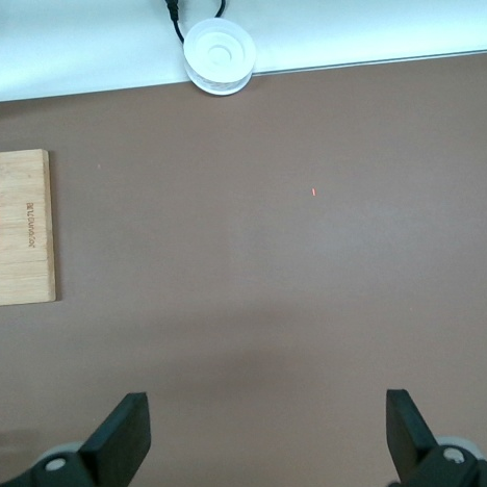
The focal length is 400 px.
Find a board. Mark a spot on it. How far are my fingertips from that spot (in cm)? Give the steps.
Where the fingertips would meet: pixel (268, 398), depth: about 16.4 cm
Board: pixel (16, 275), depth: about 60.9 cm
Ahead = object depth - fingertip depth = 60.9 - 16.4 = 44.5 cm
Right of the fingertips: about -41.5 cm
Down from the fingertips: about -2.3 cm
Total distance = sqrt(ahead^2 + right^2 + down^2) = sqrt(44.5^2 + (-41.5)^2 + (-2.3)^2) = 60.9 cm
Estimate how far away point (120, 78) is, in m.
0.638
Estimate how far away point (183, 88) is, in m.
0.637
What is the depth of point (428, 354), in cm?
60.4
